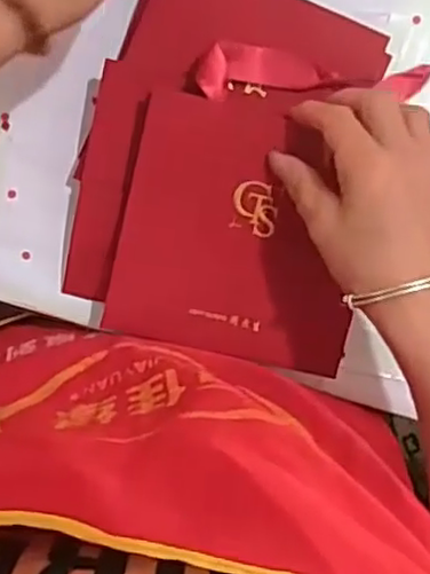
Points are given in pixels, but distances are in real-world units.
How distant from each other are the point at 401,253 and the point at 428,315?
0.031 metres

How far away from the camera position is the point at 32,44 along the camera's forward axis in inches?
12.78

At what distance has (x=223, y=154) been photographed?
401mm

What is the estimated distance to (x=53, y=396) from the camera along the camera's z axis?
0.383 metres

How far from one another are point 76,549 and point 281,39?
0.994ft

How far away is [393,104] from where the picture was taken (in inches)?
14.45

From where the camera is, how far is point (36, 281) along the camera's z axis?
44.6cm

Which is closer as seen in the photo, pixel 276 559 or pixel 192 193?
pixel 276 559

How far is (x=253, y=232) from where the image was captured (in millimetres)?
411

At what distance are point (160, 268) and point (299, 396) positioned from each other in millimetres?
106

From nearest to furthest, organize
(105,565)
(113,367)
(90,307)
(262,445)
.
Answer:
(105,565) < (262,445) < (113,367) < (90,307)

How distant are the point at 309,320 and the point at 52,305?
154 mm

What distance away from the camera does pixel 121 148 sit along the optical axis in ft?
1.351

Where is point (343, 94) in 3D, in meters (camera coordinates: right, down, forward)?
(0.068, -0.101, 0.378)

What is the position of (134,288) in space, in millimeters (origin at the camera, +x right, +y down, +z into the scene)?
(-45, 0, 419)

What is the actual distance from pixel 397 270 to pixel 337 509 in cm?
13.4

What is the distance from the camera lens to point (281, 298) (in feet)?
1.369

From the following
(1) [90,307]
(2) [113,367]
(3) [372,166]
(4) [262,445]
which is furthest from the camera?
(1) [90,307]

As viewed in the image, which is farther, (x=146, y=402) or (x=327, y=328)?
(x=327, y=328)

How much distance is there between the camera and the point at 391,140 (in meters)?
0.350

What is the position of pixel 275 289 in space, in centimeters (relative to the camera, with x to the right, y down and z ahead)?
(3.4, 0.1, 41.7)

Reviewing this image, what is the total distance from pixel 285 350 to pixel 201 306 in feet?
0.177

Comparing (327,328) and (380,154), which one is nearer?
(380,154)
